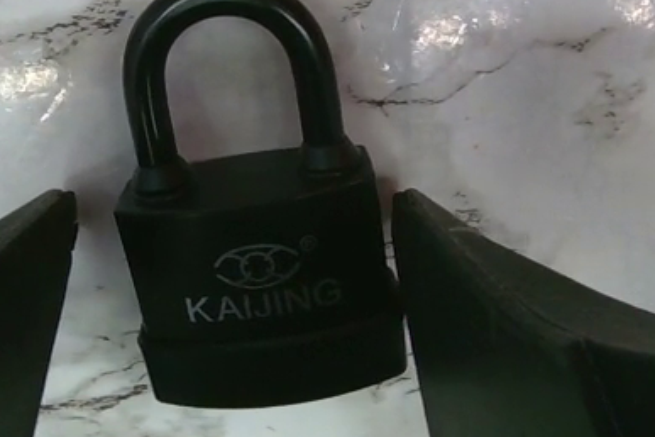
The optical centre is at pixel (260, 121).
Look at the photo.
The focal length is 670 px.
Input: Quick one: the black padlock relative to the gripper fingertips, in mm, axes x right, y down, z forward?
Output: 8, 14, -20
